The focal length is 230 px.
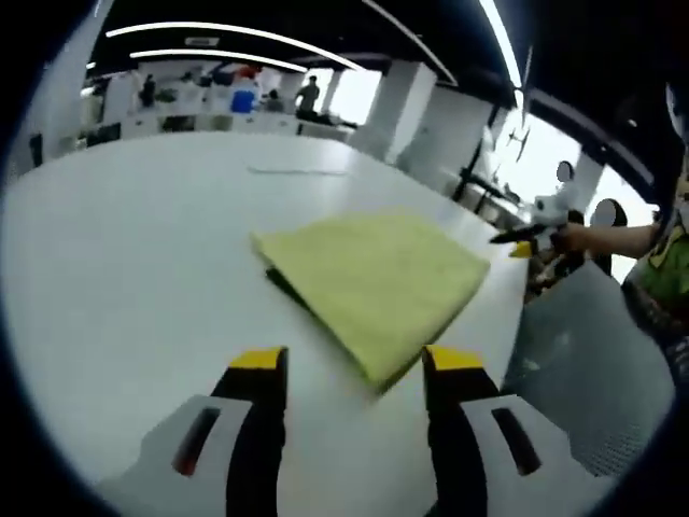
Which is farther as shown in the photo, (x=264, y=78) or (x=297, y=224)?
(x=264, y=78)

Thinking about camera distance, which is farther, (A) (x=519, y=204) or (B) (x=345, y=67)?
(B) (x=345, y=67)

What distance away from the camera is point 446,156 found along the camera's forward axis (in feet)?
14.108

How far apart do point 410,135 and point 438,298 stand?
15.602 ft

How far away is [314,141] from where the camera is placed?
3.557ft

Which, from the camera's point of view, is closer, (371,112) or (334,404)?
(334,404)

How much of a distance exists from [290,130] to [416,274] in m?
2.555

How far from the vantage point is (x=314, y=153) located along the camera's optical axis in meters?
0.818

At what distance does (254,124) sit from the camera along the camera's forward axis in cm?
191.5

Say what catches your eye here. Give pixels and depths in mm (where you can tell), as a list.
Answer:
- white bench [140, 269]
- folded yellow garment [377, 282]: 278 mm

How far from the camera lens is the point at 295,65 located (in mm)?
4857

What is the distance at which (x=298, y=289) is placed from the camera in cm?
22.8

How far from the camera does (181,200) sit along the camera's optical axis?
0.959 ft

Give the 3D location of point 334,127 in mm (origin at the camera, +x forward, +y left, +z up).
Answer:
(2625, 246, 1629)

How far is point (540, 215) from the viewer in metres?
0.340

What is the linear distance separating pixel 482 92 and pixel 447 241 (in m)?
5.157

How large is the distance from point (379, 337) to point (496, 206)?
2.448m

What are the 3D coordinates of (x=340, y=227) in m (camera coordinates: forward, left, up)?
(0.362, 0.020, 0.042)
